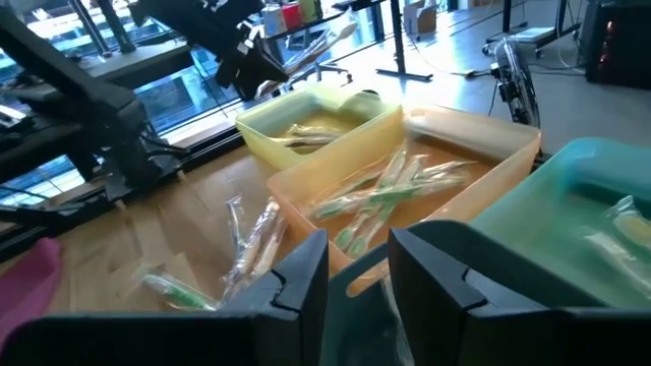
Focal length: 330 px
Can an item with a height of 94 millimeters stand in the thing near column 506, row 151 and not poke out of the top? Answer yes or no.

no

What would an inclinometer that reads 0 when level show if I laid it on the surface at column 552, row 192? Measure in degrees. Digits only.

83

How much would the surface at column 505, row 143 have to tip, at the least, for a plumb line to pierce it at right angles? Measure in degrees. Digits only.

85

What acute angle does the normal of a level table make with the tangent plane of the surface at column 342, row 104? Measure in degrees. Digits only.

27

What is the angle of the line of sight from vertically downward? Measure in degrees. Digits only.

57

